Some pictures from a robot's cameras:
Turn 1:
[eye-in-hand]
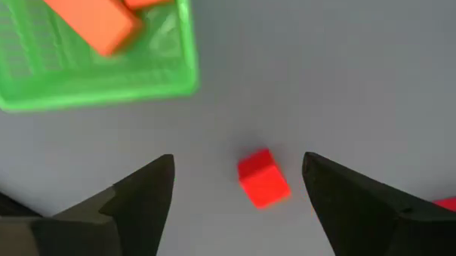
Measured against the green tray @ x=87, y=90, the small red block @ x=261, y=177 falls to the right in the image.
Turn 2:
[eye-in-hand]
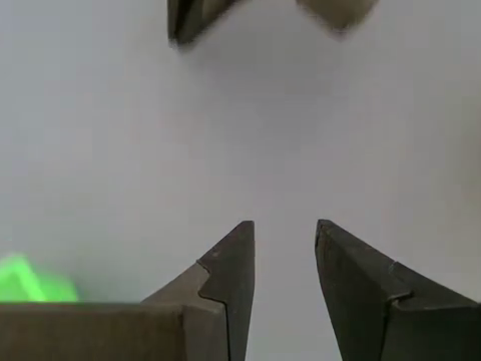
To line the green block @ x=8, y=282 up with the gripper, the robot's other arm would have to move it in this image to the right.
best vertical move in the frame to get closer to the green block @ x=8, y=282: down
